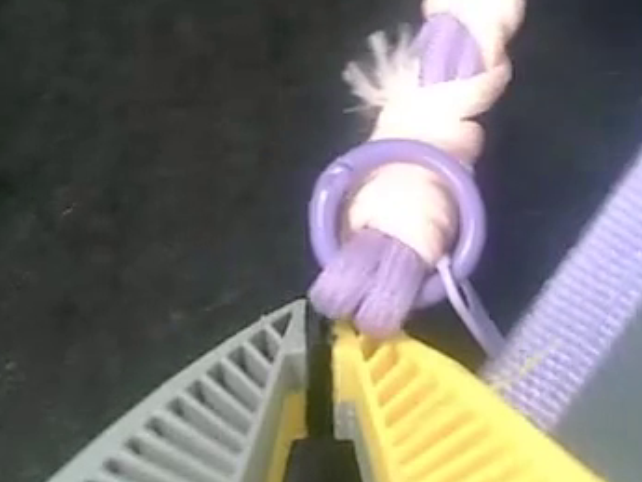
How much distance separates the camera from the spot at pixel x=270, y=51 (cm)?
~14.6 centimetres
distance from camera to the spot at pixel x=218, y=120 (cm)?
~14.8 centimetres
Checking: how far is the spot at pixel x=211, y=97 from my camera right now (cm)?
~14.8 centimetres
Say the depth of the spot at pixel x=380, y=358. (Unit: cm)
~11.7 centimetres
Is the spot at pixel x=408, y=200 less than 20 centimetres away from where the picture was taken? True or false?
true
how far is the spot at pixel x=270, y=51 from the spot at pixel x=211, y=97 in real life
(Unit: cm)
~1.3 centimetres
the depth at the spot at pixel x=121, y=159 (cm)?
~15.0 centimetres
